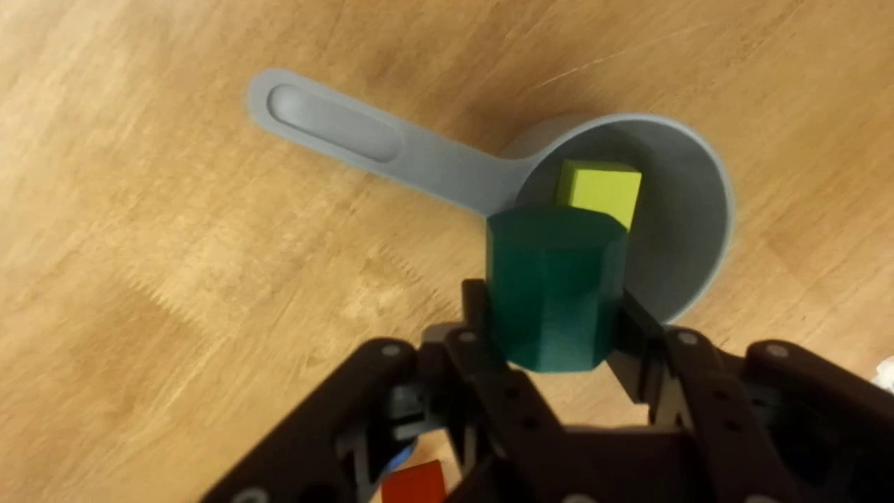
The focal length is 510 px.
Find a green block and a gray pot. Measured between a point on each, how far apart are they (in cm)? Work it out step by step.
Green block: pixel (557, 290), depth ≈ 13.3 cm
Gray pot: pixel (722, 202), depth ≈ 17.9 cm
Gap across the image ≈ 7.3 cm
Depth gap = 17.9 - 13.3 = 4.6 cm
Total distance = sqrt(gap across the image^2 + depth gap^2) = sqrt(7.3^2 + 4.6^2) = 8.6 cm
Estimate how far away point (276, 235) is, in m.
0.220
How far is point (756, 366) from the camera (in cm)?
11.7
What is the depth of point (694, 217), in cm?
19.4
